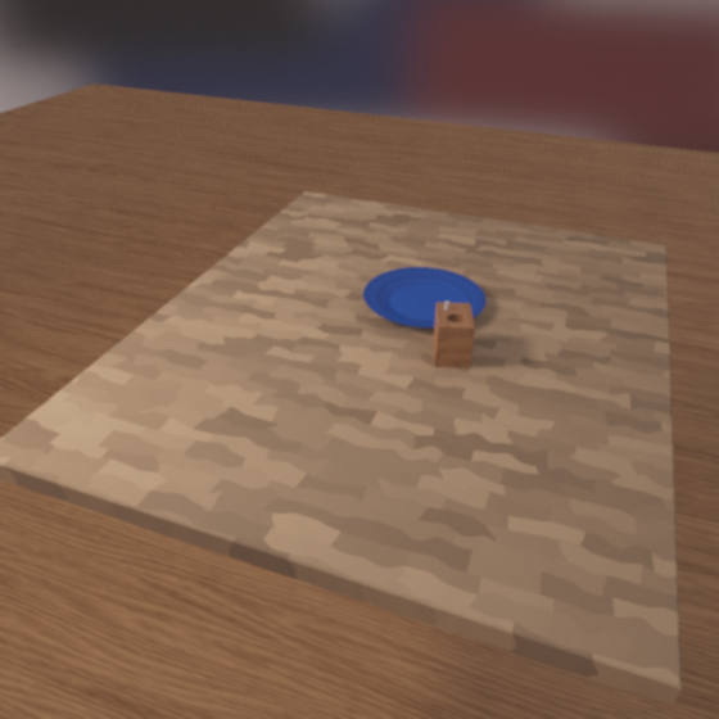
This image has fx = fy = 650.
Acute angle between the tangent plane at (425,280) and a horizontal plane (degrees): 17
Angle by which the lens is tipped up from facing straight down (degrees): 55
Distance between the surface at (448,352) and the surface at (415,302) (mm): 167
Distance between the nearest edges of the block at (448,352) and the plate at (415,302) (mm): 9
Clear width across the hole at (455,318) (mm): 23
